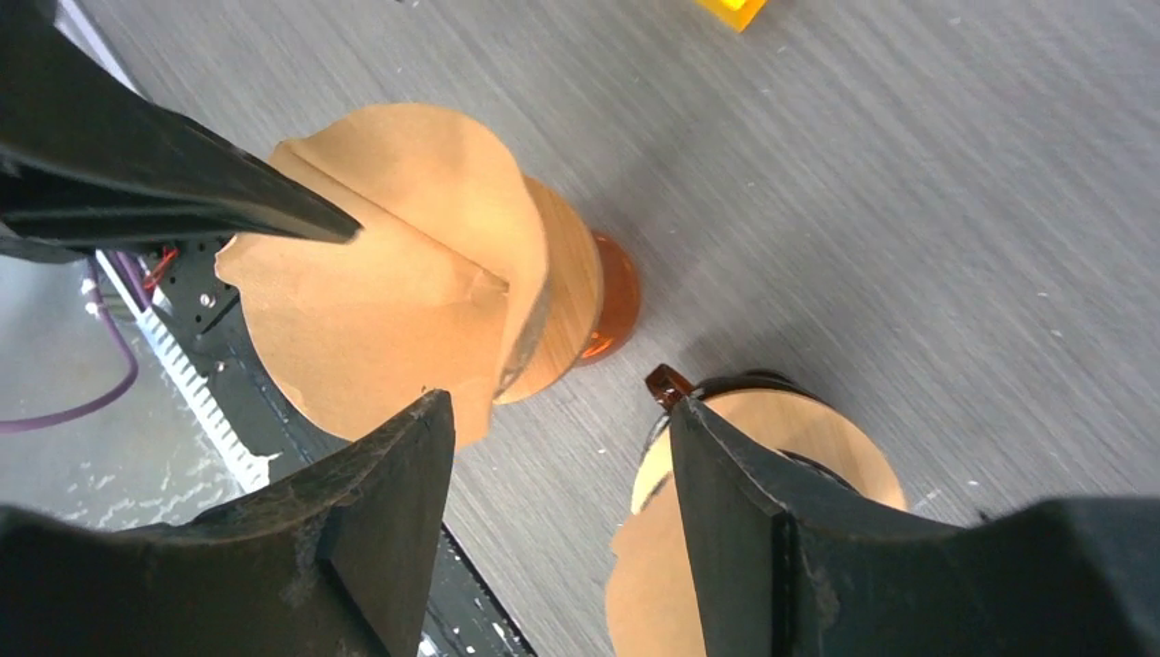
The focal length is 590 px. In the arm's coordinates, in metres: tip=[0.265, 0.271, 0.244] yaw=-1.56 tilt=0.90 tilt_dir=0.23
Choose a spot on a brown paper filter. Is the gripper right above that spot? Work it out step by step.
Brown paper filter: at (389, 314)
Spot straight below the gripper: (655, 369)
Error right in the picture ≈ -0.070 m
Error up in the picture ≈ 0.026 m
Picture right, in the arm's axes = (cos(yaw), sin(yaw)) = (cos(-1.56), sin(-1.56)) = (0.011, -1.000)
Picture up, in the arm's axes = (-sin(yaw), cos(yaw)) = (1.000, 0.011)
Move = error right × picture right + error up × picture up = -0.070 × (0.011, -1.000) + 0.026 × (1.000, 0.011) = (0.025, 0.070) m
Goal = tip + move = (0.265, 0.271) + (0.025, 0.070) = (0.290, 0.341) m
Length of the move = √(0.025² + 0.070²) = 0.074 m
Lined up (within 0.02 m)? 0.074 ≥ 0.02, so no
